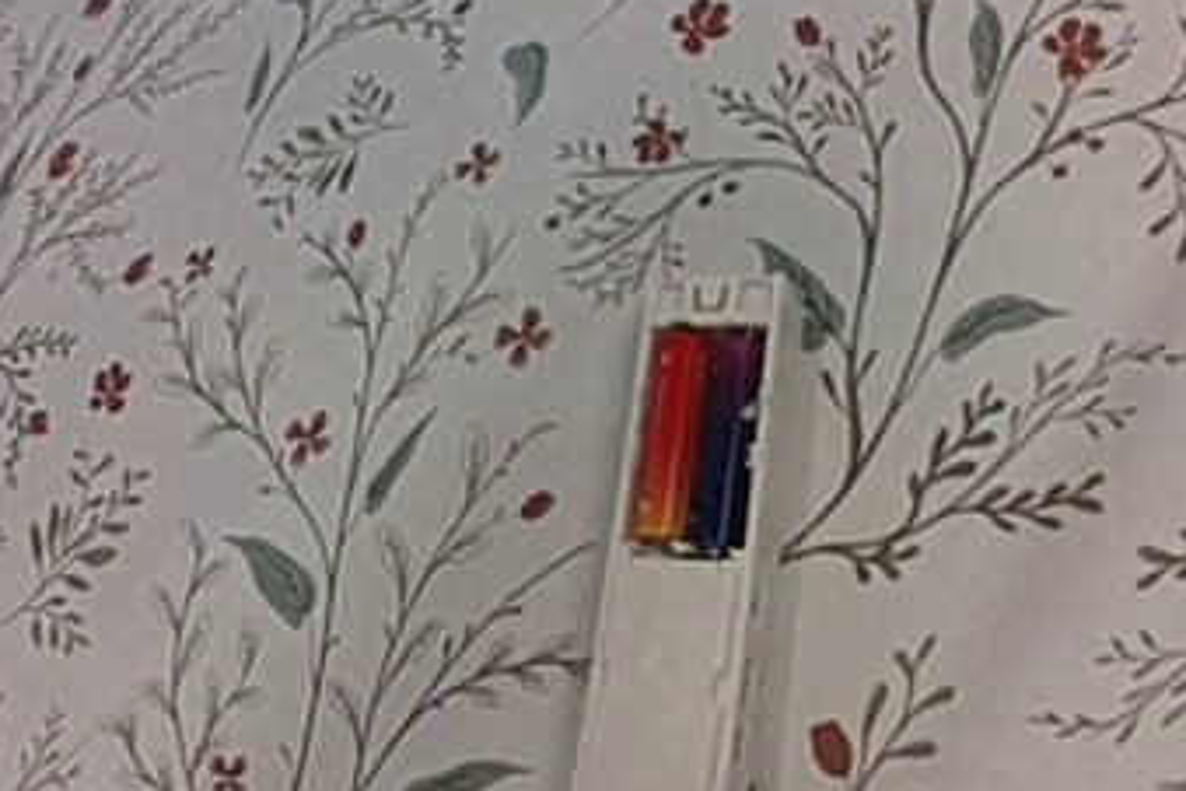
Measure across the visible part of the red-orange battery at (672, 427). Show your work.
Actual span ≈ 4.4 cm
Opposite edges: (658, 545), (685, 330)
Span in pixels = √((685 - 658)² + (545 - 330)²) = 217 px
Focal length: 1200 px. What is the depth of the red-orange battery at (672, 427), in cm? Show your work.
Distance = focal length · actual span / span in pixels = 1200 · 4.4 / 217 = 24.3 cm
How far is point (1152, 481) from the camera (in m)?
0.212
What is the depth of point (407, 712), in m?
0.248
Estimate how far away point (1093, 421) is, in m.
0.222
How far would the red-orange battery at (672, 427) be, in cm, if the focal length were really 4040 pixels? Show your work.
Distance = focal length · actual span / span in pixels = 4040 · 4.4 / 217 = 81.9 cm
